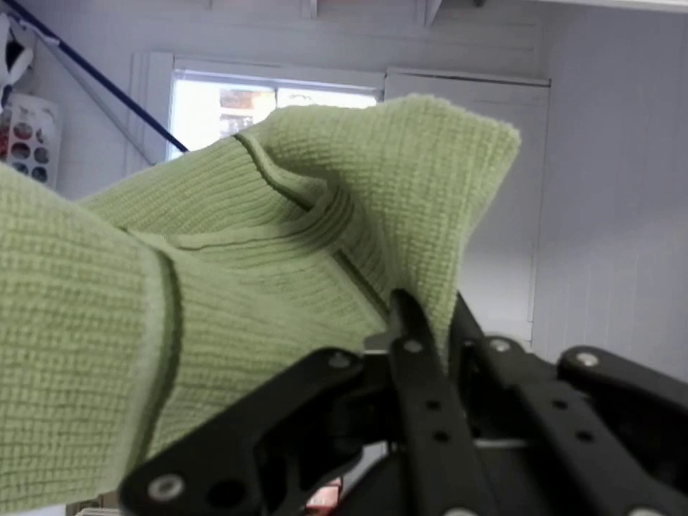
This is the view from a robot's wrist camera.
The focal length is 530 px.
Question: What's the distance from my viewpoint to the point at (618, 227)?
Options: 1.37 m | 2.26 m | 3.73 m
Answer: 1.37 m

Question: I'd like the distance from the camera to the point at (55, 29).
Options: 1.72 m | 0.83 m
Answer: 1.72 m

Question: Order the point at (35, 249) and the point at (3, 102) by distance to the camera: which is closest?
Options: the point at (35, 249) | the point at (3, 102)
Answer: the point at (35, 249)

Question: Depth to the point at (390, 462), please.
Options: 0.09 m | 0.15 m | 0.06 m
Answer: 0.09 m

